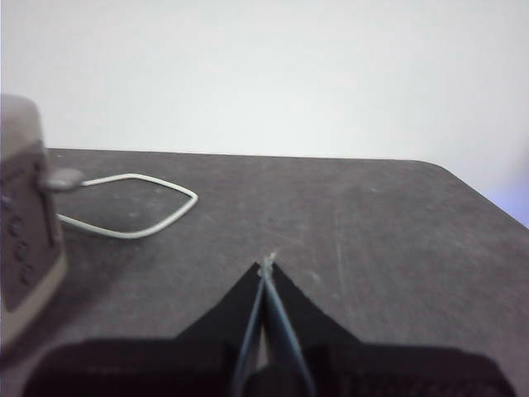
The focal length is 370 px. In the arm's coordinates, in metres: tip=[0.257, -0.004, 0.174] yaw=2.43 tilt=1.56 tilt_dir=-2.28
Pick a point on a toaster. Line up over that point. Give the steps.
Toaster: at (25, 240)
Spot straight below the gripper: below the image
Gap right in the image ≈ -0.178 m
Gap up in the image ≈ 0.133 m
Image right, in the arm's axes = (cos(yaw), sin(yaw)) = (cos(2.43), sin(2.43)) = (-0.757, 0.653)
Image up, in the arm's axes = (-sin(yaw), cos(yaw)) = (-0.653, -0.757)
Move = gap right × image right + gap up × image up = -0.178 × (-0.757, 0.653) + 0.133 × (-0.653, -0.757) = (0.048, -0.217) m
Goal = tip + move = (0.257, -0.004) + (0.048, -0.217) = (0.305, -0.221) m
Distance to move = √(0.048² + (-0.217)²) = 0.222 m
Lined up already (within 0.02 m)? 0.222 ≥ 0.02, so no
